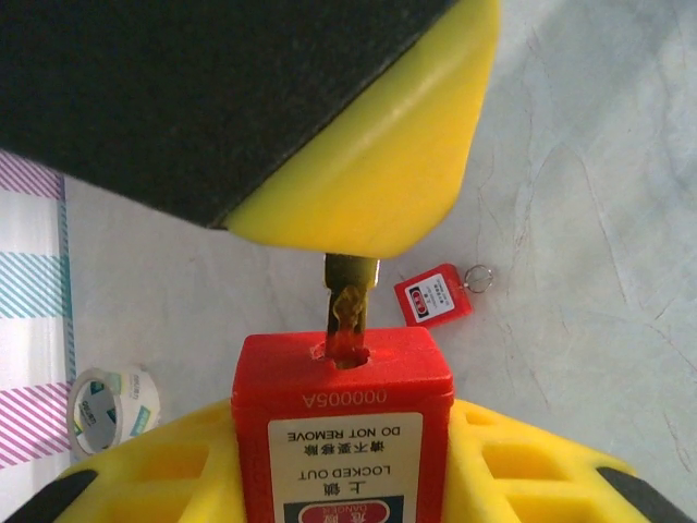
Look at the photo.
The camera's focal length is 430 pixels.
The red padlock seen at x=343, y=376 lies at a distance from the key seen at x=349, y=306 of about 12 millimetres.
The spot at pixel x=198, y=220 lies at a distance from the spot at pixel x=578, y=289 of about 294 millimetres.
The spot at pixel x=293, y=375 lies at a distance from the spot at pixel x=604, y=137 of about 294 millimetres.
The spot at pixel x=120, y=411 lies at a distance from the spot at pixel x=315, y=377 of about 436 millimetres.
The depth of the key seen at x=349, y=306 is 75 millimetres.
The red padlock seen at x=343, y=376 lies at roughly 72 millimetres from the camera.
